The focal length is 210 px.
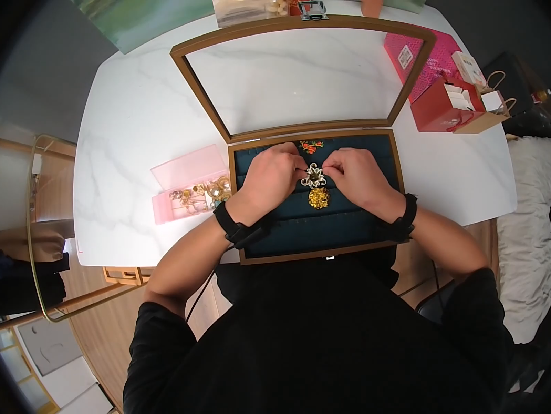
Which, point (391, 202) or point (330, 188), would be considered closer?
point (391, 202)

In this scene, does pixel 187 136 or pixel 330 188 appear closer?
pixel 330 188

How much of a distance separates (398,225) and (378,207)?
0.081 meters

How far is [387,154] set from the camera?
0.392m

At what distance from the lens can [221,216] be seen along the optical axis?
32.6 centimetres

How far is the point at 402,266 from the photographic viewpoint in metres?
1.036

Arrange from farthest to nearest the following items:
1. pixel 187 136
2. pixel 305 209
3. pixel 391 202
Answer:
pixel 187 136
pixel 305 209
pixel 391 202

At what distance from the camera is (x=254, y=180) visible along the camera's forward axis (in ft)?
1.069

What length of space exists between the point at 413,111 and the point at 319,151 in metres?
0.275

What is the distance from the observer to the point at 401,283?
1.006m

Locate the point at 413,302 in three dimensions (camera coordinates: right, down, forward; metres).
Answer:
(0.810, 0.565, 0.963)

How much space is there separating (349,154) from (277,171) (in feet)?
0.392

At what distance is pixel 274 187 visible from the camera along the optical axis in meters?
0.321

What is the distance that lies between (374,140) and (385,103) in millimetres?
122

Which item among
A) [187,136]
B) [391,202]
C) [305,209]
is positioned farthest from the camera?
[187,136]

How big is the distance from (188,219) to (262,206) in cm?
22.9

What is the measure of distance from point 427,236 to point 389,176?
0.174 metres

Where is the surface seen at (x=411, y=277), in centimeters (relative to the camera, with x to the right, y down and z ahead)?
(80.7, 42.0, 102.1)

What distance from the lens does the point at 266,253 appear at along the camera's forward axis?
1.346ft

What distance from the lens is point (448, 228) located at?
25.5 cm

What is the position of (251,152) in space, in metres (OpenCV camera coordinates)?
(-0.050, -0.113, 0.427)

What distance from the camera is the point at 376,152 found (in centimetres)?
39.6

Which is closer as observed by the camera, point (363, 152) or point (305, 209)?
point (363, 152)
